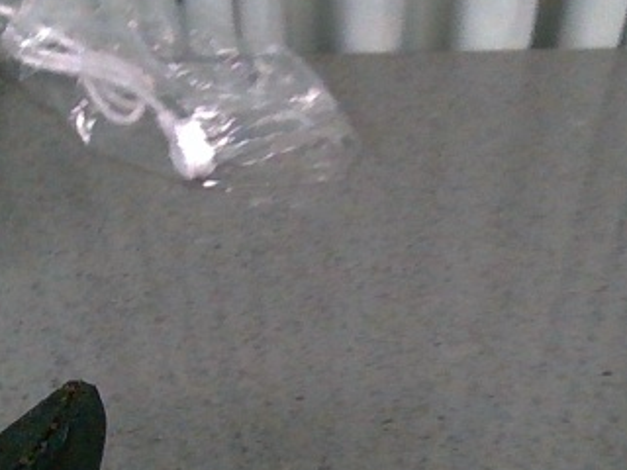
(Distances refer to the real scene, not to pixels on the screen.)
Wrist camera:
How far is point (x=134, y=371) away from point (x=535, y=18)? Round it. 16in
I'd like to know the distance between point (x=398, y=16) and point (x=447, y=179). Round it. 7in
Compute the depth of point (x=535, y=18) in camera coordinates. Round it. 23in
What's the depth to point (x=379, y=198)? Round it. 18in
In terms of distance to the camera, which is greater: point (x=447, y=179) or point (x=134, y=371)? point (x=447, y=179)
